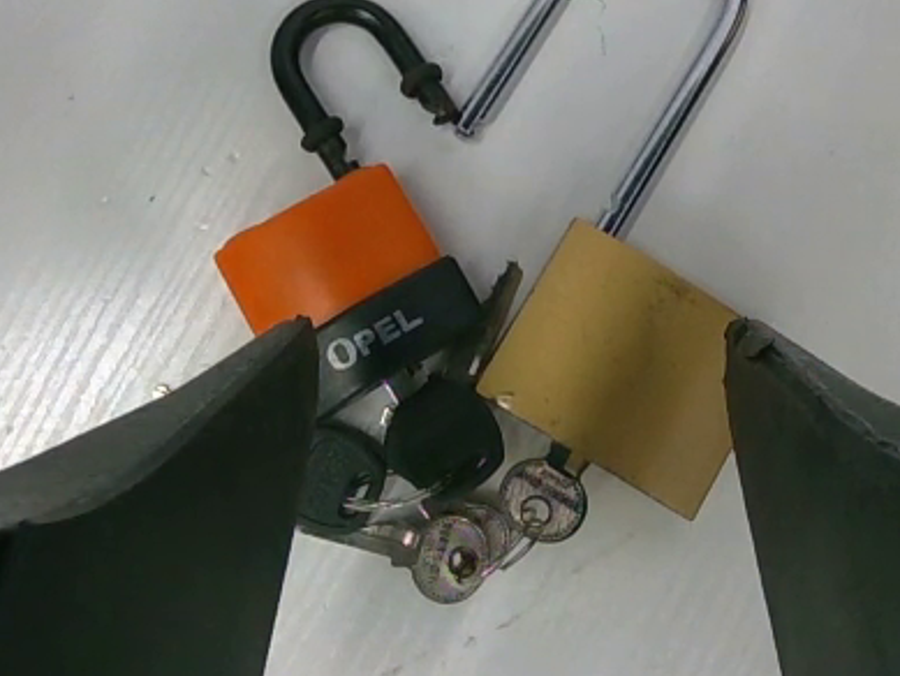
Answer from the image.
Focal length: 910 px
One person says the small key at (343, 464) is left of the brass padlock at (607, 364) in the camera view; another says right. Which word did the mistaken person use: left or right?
Right.
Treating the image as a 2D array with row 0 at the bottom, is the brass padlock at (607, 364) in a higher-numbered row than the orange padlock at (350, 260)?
No.
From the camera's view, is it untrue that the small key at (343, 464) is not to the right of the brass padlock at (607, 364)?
No.
